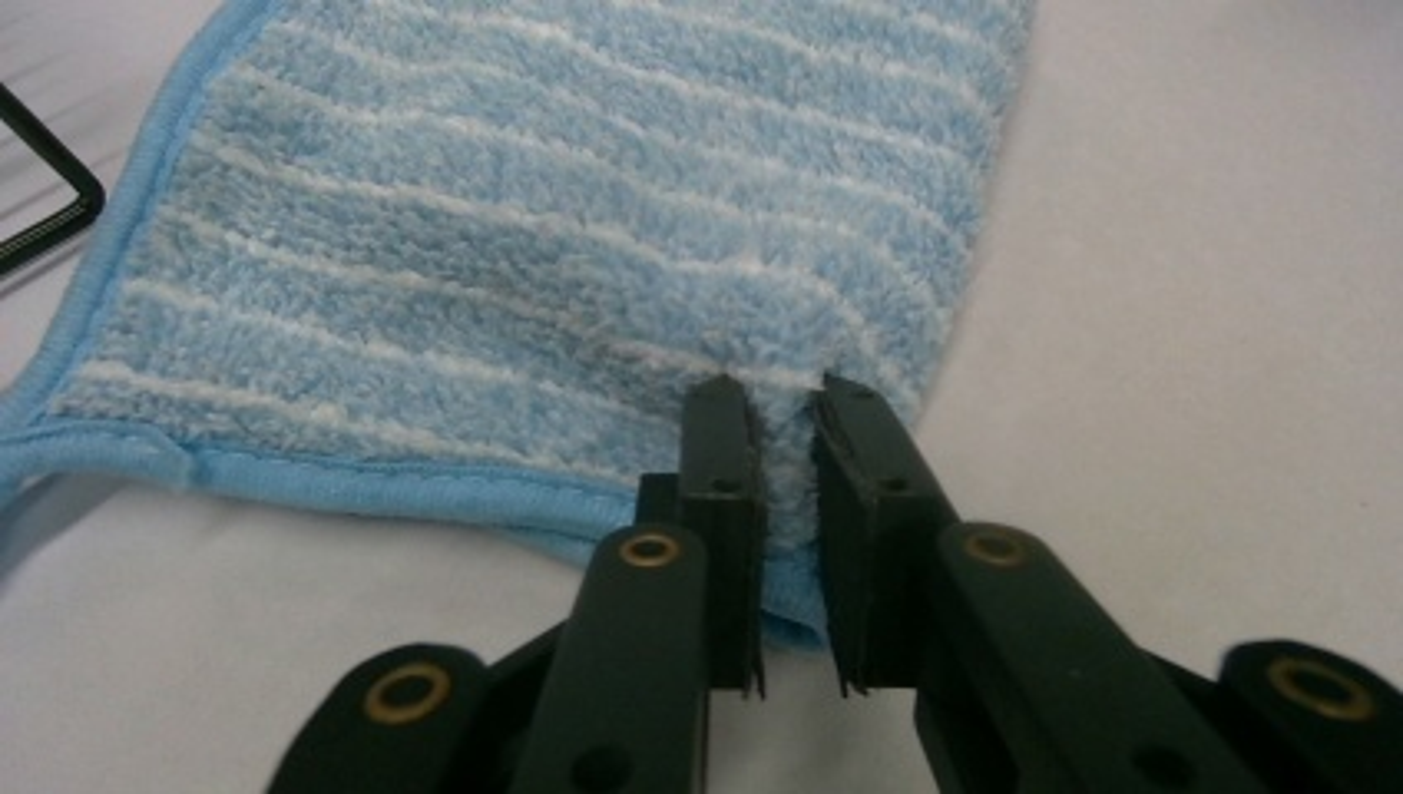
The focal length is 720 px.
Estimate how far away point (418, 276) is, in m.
0.10
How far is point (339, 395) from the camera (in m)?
0.10
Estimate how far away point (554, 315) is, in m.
0.10
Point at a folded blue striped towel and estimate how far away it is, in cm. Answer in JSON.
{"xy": [547, 279], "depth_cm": 10.1}
